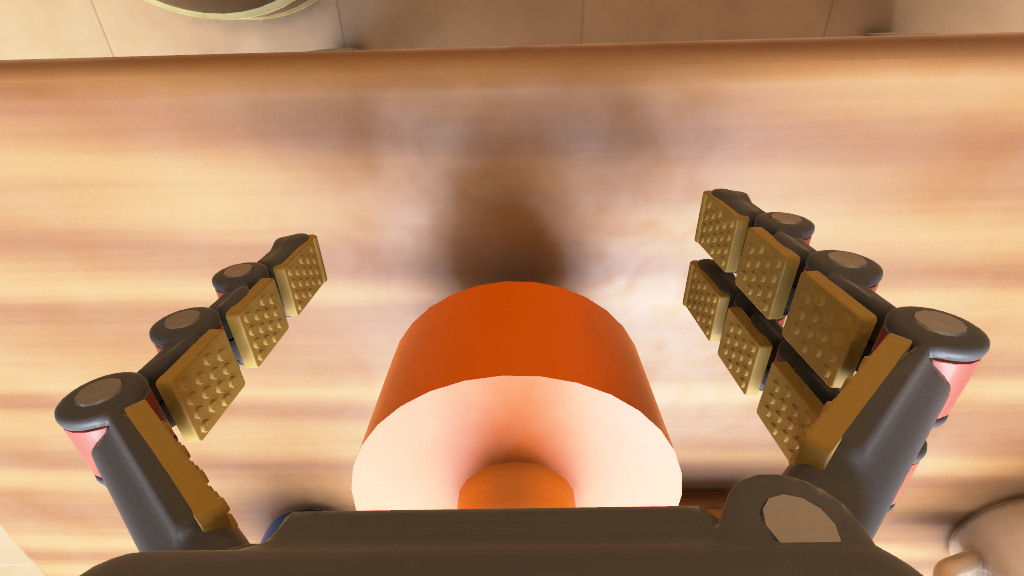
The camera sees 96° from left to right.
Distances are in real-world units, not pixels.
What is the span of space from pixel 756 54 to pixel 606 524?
7.55 inches

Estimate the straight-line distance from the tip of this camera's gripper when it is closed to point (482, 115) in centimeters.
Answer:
6.0

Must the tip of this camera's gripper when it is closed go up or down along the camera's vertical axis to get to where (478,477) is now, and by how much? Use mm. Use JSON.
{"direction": "down", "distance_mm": 67}

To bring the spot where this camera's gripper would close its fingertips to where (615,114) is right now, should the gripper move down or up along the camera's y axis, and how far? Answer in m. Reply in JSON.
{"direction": "up", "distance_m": 0.057}

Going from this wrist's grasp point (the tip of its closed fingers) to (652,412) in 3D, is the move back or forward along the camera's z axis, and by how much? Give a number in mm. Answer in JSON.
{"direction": "back", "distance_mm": 36}

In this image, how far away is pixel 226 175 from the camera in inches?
7.87

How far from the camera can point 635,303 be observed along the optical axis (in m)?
0.23

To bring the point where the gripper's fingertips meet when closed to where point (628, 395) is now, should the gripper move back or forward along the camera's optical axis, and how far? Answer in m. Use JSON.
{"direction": "back", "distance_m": 0.041}

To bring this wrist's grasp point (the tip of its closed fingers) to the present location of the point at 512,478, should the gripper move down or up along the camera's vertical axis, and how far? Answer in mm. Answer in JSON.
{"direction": "down", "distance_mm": 66}

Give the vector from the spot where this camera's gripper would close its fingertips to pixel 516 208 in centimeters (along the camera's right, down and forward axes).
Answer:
(0.4, -2.2, 3.8)

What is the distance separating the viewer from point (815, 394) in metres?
0.11

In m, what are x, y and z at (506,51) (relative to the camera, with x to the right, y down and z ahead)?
(-0.002, -0.093, 0.184)

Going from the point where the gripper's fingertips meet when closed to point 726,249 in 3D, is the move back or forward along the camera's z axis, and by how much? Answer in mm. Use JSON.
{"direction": "back", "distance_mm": 28}

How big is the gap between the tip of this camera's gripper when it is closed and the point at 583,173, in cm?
5.7

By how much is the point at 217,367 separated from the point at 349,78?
0.12 m

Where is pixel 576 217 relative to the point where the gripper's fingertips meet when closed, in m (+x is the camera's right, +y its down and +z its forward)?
(0.031, -0.019, 0.040)

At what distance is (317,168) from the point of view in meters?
0.20

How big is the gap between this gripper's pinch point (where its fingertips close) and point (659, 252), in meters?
0.09

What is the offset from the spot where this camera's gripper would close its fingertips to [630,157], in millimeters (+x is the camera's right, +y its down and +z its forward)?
(52, -42, 27)

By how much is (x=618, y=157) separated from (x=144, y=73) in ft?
0.63
